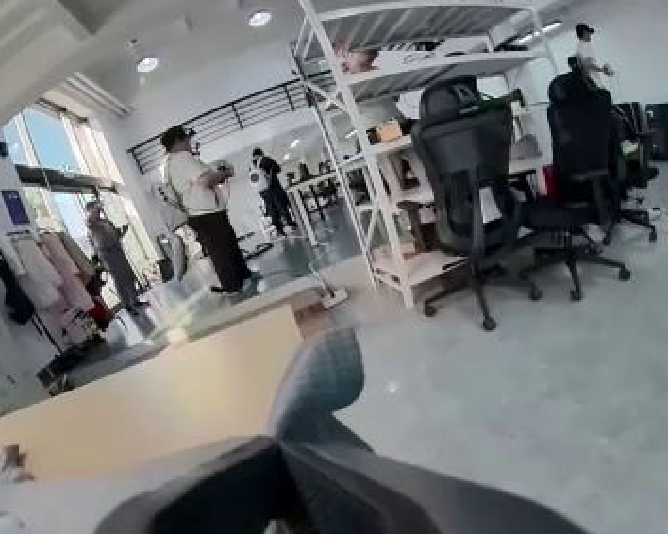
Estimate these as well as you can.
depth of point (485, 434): 0.878 meters
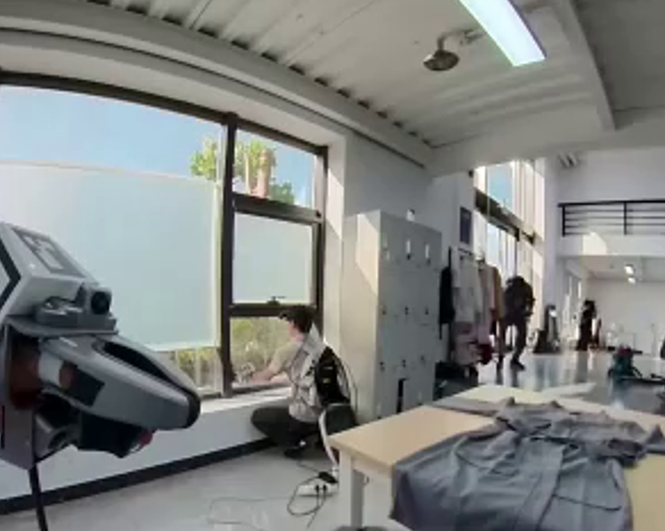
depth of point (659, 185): 5.941 meters
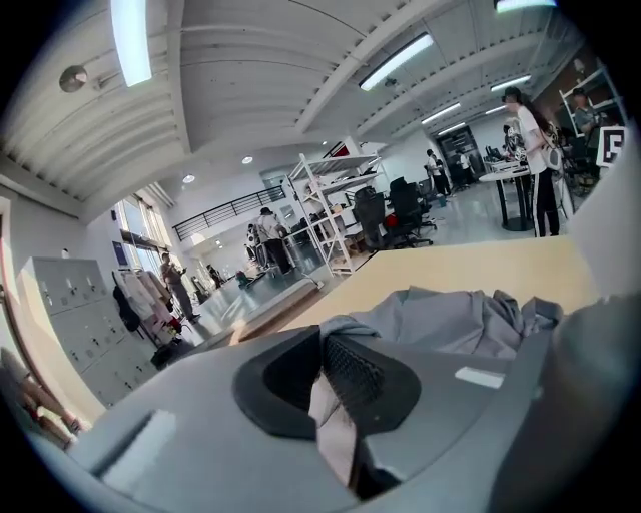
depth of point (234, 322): 1.932 meters
